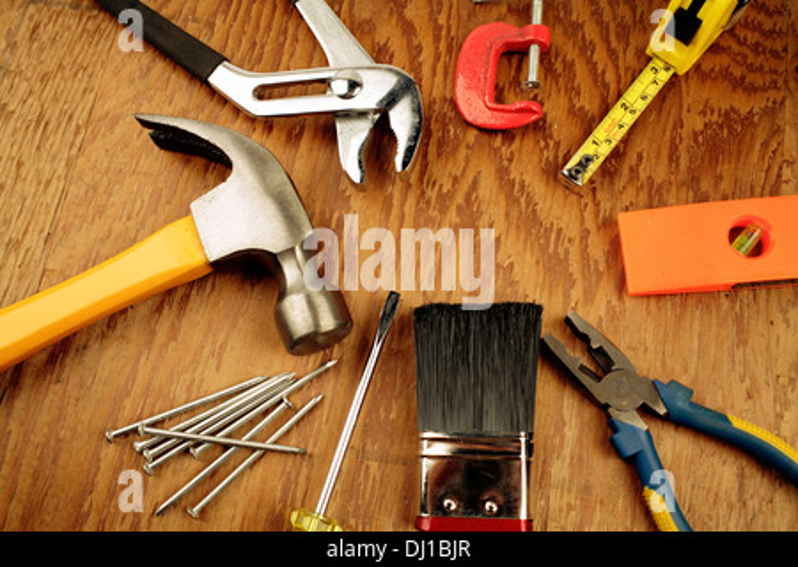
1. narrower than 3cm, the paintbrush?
No
